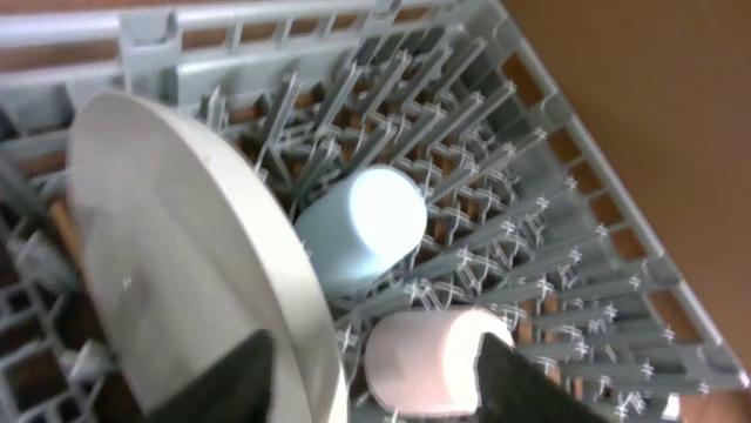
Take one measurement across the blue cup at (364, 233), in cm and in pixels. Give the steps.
Physical size ≈ 6.2 cm
Edge pixels: (328, 192), (393, 266)
Apparent size = √((393 − 328)² + (266 − 192)²) = 98 px
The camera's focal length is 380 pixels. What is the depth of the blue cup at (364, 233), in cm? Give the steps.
Depth = focal length × physical size / apparent size = 380 × 6.2 / 98 = 24.0 cm
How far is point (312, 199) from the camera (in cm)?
31.8
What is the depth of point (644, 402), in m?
0.403
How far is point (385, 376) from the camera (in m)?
0.256
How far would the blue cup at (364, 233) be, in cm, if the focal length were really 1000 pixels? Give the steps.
Depth = focal length × physical size / apparent size = 1000 × 6.2 / 98 = 63.3 cm
